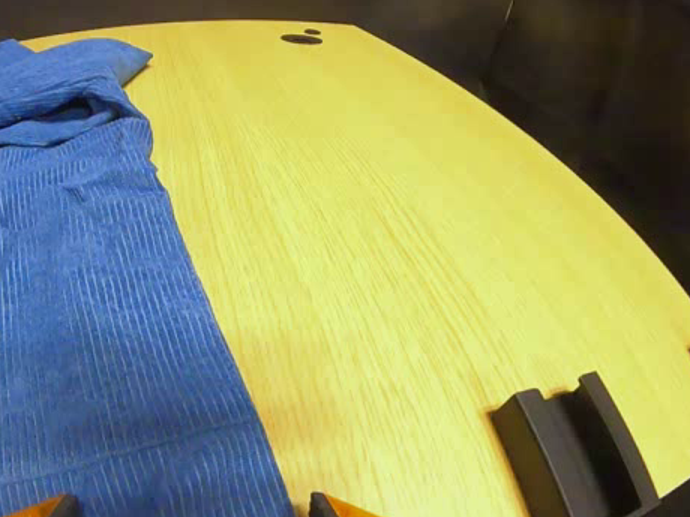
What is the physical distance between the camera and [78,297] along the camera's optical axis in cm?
17.6

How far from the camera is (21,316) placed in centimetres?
16.1

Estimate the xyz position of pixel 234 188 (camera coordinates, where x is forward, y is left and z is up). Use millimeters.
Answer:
(275, 63, 48)

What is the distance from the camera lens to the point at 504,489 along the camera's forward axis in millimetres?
170

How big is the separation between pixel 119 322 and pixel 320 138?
0.754 feet

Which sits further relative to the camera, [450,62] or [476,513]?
[450,62]

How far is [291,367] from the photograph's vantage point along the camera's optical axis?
188 millimetres

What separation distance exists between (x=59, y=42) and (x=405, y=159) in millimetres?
528

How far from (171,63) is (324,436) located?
0.453 m

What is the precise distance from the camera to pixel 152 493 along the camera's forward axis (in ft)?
0.411

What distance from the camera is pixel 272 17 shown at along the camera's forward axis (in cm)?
68.1

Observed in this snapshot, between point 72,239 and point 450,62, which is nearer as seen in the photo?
point 72,239

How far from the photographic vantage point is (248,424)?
155 millimetres

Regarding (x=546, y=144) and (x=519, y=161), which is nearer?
(x=519, y=161)

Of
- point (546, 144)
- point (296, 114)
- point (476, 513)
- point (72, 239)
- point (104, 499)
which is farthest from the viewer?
point (546, 144)

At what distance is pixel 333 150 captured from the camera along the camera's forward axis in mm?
335

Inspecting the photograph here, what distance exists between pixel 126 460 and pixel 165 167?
211mm

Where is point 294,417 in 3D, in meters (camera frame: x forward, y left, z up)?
(0.171, 0.017, -0.068)

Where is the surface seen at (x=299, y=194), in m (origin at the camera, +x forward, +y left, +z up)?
(0.282, 0.026, 0.044)

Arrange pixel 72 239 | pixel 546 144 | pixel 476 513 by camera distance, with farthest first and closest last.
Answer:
1. pixel 546 144
2. pixel 72 239
3. pixel 476 513

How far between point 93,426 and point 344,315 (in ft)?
0.399

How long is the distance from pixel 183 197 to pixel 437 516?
22.3 cm

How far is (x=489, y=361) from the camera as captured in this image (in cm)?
21.8
